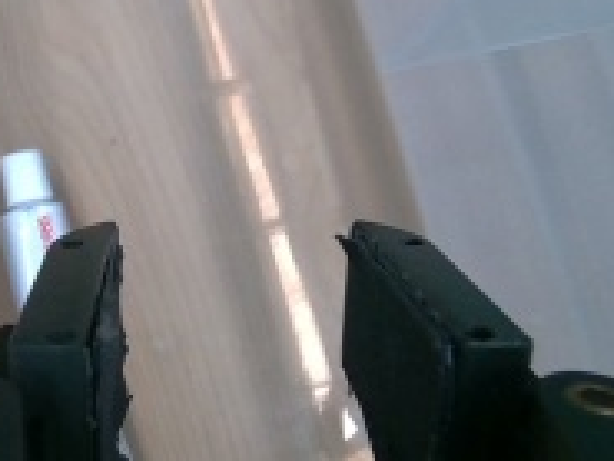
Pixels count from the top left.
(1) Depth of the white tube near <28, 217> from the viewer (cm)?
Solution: 19.7 centimeters
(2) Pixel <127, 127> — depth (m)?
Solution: 0.234 meters
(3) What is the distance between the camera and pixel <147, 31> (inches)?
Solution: 9.5 inches
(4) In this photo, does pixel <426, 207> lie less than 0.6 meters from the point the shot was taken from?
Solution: yep
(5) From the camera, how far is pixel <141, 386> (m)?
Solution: 0.222 meters
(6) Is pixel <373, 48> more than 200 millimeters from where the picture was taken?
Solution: yep
